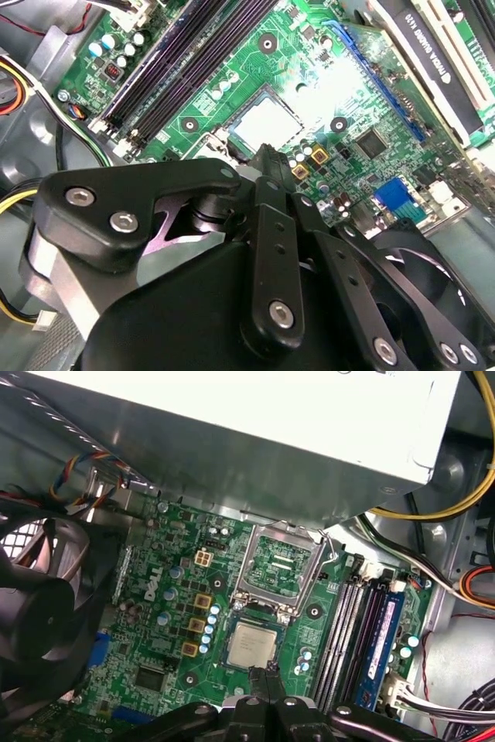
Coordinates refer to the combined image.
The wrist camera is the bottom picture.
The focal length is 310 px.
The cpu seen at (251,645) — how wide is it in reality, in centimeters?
About 3 centimeters.
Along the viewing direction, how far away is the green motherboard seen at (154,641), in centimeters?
23 centimeters from the camera.
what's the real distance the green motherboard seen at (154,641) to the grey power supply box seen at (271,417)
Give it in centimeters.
It's about 19 centimeters.
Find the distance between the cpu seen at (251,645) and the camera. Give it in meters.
The depth is 0.22 meters.
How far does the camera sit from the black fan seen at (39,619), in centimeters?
The depth is 13 centimeters.
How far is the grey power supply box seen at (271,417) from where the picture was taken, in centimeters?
9 centimeters or so.
